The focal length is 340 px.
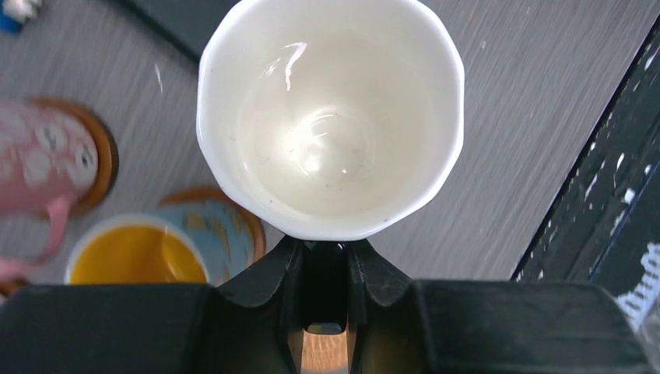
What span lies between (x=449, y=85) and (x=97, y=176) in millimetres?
310

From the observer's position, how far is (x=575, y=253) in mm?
315

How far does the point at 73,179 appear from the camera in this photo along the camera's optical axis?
26.3 cm

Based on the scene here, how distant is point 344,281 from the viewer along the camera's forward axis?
4.52 inches

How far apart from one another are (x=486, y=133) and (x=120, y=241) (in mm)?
303

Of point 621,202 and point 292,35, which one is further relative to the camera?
point 621,202

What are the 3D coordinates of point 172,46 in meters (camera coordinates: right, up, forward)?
(-0.140, 0.127, 0.297)

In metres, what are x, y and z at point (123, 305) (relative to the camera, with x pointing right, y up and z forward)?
(-0.020, -0.011, 0.032)

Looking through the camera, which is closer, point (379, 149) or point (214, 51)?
point (214, 51)

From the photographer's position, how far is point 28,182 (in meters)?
0.223

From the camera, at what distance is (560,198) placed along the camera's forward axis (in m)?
0.312

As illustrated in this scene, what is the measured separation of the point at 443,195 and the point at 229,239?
19.2cm

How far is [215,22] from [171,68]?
56mm

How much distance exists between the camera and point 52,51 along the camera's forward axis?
11.66 inches

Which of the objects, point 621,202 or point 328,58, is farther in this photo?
point 621,202

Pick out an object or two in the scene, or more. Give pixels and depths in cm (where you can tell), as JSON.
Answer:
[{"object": "pink cup", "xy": [36, 157], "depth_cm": 22.5}, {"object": "white cup", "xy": [328, 132]}]

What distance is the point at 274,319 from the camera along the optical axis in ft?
0.246

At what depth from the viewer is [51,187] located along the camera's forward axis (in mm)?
244
